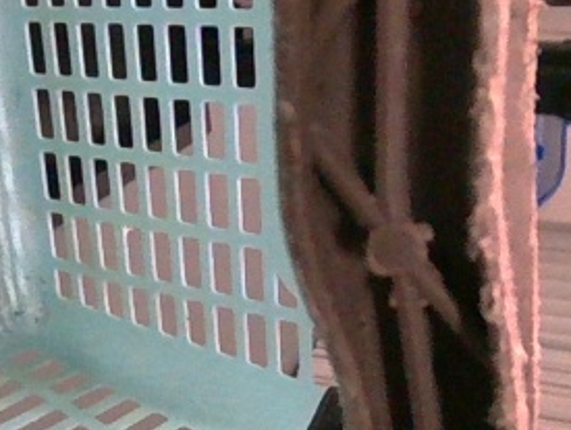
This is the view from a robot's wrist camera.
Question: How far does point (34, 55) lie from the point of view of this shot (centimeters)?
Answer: Approx. 34.9 cm.

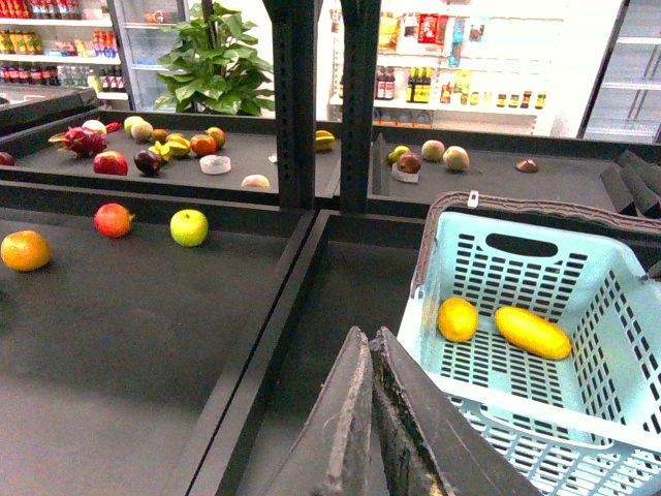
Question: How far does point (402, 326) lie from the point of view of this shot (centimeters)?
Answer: Approx. 43.4 cm.

